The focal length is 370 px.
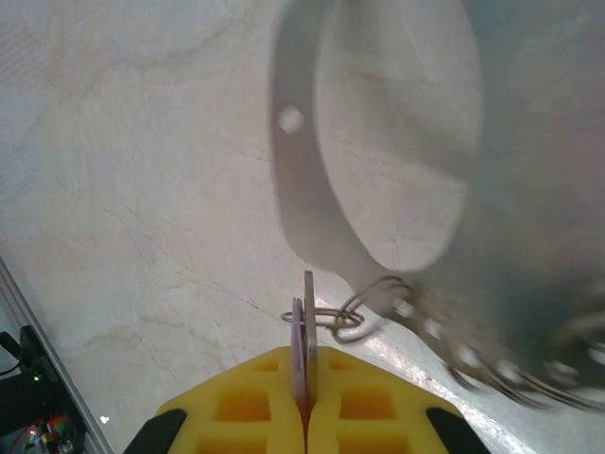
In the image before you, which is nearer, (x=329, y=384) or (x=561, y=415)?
(x=329, y=384)

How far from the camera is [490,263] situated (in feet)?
0.415

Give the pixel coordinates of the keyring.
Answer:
(352, 319)

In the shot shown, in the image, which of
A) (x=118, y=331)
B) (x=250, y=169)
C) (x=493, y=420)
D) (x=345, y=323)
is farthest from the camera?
(x=118, y=331)

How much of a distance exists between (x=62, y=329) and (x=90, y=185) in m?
0.195

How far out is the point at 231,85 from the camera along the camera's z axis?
200 millimetres

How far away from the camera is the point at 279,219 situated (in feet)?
0.613

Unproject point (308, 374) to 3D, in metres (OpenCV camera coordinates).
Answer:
(0.002, 0.029, 0.074)

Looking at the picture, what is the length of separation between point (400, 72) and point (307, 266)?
3.65 inches

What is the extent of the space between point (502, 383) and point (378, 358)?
0.048 m

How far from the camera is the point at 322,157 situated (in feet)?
0.547

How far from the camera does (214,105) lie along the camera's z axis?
0.211m

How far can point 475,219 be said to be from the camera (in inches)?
5.05

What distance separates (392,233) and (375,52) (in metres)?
0.072

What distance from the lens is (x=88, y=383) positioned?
1.263 ft

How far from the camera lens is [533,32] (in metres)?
0.112

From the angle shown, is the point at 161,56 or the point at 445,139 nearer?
the point at 445,139

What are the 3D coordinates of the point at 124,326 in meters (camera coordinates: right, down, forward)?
(-0.149, 0.084, 0.316)
